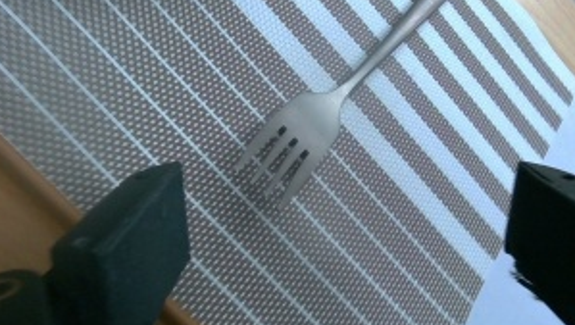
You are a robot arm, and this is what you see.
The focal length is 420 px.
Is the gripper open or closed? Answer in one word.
Open
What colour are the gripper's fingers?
Black or very dark
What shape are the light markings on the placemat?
They are long, straight stripes.
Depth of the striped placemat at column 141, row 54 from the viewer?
0.136 meters
